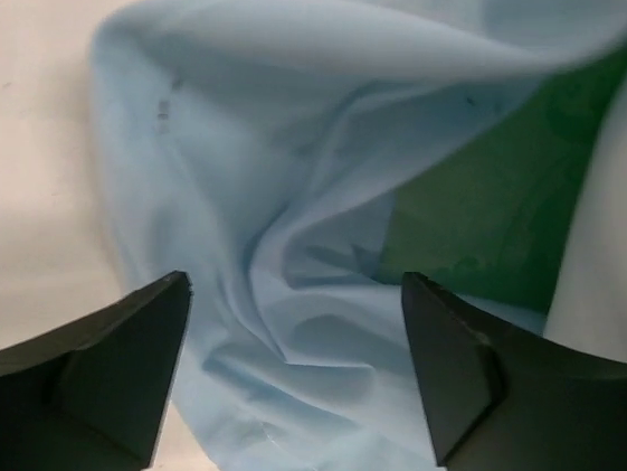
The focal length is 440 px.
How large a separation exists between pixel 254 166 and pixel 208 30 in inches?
2.32

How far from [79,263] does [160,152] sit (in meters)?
0.058

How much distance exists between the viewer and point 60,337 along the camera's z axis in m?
0.090

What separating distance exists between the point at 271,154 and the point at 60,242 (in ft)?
0.320

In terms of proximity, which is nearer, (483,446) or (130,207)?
(483,446)

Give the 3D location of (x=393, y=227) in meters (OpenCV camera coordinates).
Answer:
(0.040, -0.004, 0.221)

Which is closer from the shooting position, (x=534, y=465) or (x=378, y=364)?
(x=534, y=465)

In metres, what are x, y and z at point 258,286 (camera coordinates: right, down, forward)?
(-0.025, 0.024, 0.205)

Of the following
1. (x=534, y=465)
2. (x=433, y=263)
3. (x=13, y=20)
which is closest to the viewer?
(x=534, y=465)

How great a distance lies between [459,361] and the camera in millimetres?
94

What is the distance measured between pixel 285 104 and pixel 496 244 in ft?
0.438

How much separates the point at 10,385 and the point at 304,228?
0.151 meters

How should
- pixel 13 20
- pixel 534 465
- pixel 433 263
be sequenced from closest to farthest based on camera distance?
pixel 534 465 < pixel 13 20 < pixel 433 263

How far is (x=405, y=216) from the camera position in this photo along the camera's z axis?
0.726 ft

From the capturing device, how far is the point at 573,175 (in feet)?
0.781

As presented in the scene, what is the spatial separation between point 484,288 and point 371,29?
14.5 centimetres

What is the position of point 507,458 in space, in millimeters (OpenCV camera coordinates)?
(33, 38, 74)

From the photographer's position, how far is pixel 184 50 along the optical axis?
7.14 inches

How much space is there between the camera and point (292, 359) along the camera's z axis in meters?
0.209

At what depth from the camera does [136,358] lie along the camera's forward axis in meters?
0.108

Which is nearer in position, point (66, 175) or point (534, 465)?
point (534, 465)

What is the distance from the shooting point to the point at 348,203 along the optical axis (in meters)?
0.209

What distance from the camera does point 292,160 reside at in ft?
0.680
